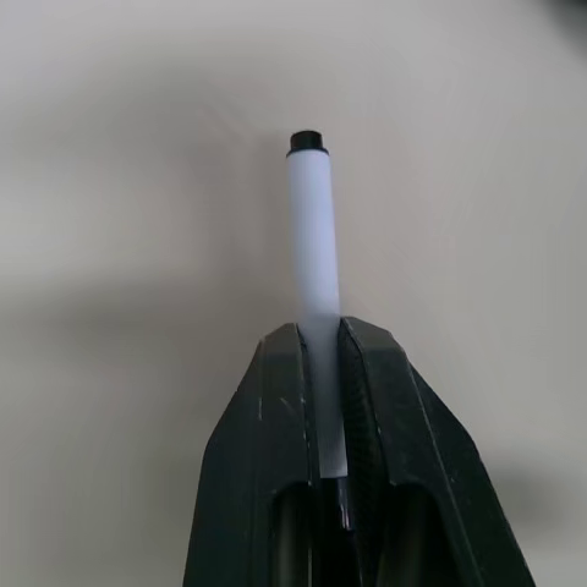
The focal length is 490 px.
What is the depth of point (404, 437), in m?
0.063
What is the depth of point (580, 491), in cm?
9.8
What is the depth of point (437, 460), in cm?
6.1
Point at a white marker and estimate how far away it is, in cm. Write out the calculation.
Location: (313, 232)
Edge pixels: (306, 131), (330, 477)
Size in pixels = √((330 − 306)² + (477 − 131)²) = 347 px
True size ≈ 6.4 cm
Depth = focal length × true size ÷ size in pixels = 490 × 6.4 ÷ 347 = 9.0 cm
